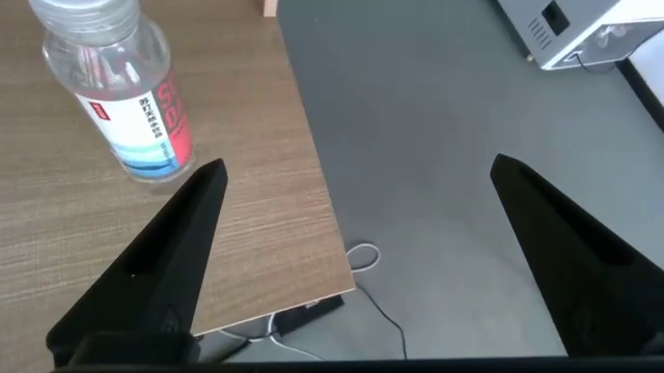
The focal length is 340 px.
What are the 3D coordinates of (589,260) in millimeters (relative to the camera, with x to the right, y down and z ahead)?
(60, 17, 77)

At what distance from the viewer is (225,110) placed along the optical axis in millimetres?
373

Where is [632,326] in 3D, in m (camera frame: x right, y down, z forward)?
(0.059, 0.028, 0.065)

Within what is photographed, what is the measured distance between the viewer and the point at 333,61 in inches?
55.78

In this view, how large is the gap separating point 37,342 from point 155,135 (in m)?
0.187

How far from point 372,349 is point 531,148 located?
1186mm

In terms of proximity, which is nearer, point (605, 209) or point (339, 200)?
point (339, 200)

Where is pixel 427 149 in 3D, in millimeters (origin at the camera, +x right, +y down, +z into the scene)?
(413, -148, 1408)

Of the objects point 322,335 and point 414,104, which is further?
point 414,104

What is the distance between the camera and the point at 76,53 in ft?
0.519

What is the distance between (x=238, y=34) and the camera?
1.370 feet

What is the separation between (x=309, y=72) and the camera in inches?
53.95

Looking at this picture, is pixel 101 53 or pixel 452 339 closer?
pixel 101 53

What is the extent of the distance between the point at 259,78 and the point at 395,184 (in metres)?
0.979

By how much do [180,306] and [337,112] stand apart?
130.4cm

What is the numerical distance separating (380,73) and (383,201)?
58.5cm

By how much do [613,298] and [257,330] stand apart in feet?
3.433

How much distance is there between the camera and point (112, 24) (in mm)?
150

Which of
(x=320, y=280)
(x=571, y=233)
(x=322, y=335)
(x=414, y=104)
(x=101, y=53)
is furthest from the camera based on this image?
(x=414, y=104)

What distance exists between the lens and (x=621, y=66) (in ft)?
6.522

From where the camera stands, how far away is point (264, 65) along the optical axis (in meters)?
0.411

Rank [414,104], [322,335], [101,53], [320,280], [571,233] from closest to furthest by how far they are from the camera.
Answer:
[571,233] < [101,53] < [320,280] < [322,335] < [414,104]

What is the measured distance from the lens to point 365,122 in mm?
1365
